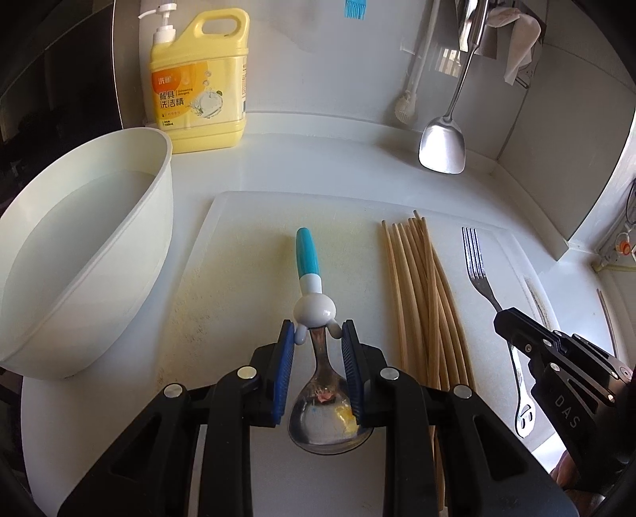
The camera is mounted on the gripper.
How far from the camera would you say the spoon at (x=308, y=255) is?
A. 15.7 centimetres
B. 31.4 centimetres
A
Give me the direct distance from the spoon at (x=308, y=255) to the yellow detergent bottle at (x=199, y=80).
A. 27.8 centimetres
B. 16.2 centimetres
C. 82.1 centimetres
D. 47.8 centimetres
A
Of the white cutting board at (x=247, y=239) and the metal spatula at (x=443, y=147), which is a longer way from the camera?
A. the white cutting board
B. the metal spatula
B
What's the z-distance of the spot at pixel (x=154, y=387) from the camera?
A. 7.7 centimetres
B. 11.3 centimetres
B
I want to know how far the yellow detergent bottle at (x=199, y=80) is from the camera.
A. 36.6 centimetres
B. 21.6 centimetres
C. 62.0 centimetres
B
Measure how far the metal spatula at (x=443, y=147) and the white cutting board at (x=247, y=239) are from each other.
A. 19.0 centimetres
B. 33.8 centimetres
B
Camera distance of the spot at pixel (x=185, y=125)?
A. 26.1 centimetres
B. 37.8 centimetres
C. 18.0 centimetres
D. 12.5 centimetres
A
How far away does the spot at pixel (x=233, y=100) sit from the point where this was shot?
A. 14.9 centimetres
B. 8.6 centimetres
C. 5.0 centimetres
D. 25.9 centimetres
D
